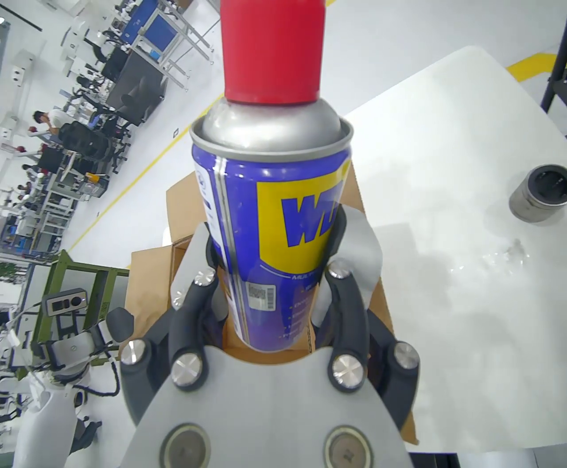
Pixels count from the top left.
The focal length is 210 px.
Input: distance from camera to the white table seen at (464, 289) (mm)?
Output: 275 millimeters
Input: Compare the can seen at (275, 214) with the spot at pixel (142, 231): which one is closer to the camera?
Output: the can seen at (275, 214)
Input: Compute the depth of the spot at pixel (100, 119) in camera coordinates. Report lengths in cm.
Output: 348.2 centimeters
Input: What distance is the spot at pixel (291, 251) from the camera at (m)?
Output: 0.085 meters
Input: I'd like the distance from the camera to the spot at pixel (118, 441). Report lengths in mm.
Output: 1581 millimeters
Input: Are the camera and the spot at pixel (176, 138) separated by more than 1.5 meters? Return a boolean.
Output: true
